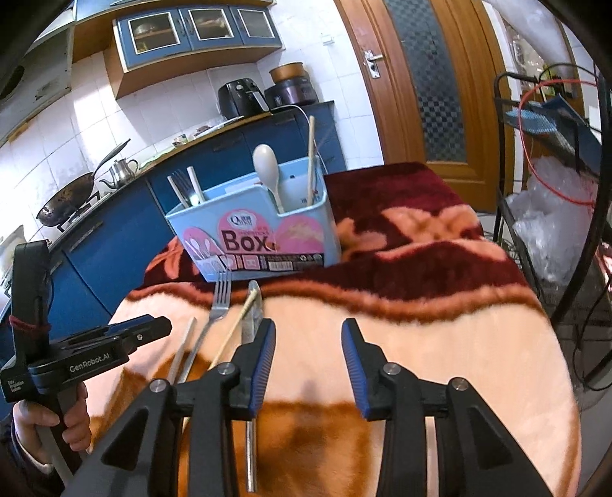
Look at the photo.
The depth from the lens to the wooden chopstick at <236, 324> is 21 centimetres.
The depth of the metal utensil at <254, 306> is 23 centimetres.
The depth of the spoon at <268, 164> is 24 centimetres.
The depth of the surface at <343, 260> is 27 centimetres.
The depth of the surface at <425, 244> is 22 centimetres.
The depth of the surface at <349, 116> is 129 centimetres.
